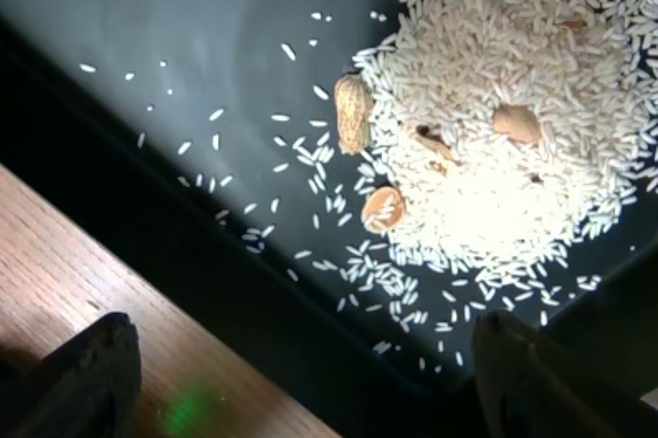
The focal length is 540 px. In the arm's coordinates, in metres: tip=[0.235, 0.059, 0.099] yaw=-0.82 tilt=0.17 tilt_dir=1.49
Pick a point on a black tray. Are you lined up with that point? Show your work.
Black tray: at (637, 329)
Where the gripper would land: (334, 148)
Offset right in the picture: about 0.109 m
Offset up in the picture: about -0.055 m
Picture right, in the arm's axes = (cos(yaw), sin(yaw)) = (cos(-0.82), sin(-0.82)) = (0.682, -0.731)
Picture up, in the arm's axes = (-sin(yaw), cos(yaw)) = (0.731, 0.682)
Move = offset right * picture right + offset up * picture up = 0.109 * (0.682, -0.731) + (-0.055) * (0.731, 0.682) = (0.034, -0.117) m
Goal = tip + move = (0.235, 0.059) + (0.034, -0.117) = (0.269, -0.058) m
Length of the move = sqrt(0.034^2 + (-0.117)^2) = 0.122 m
Lined up (within 0.02 m)? 0.122 >= 0.02, so no
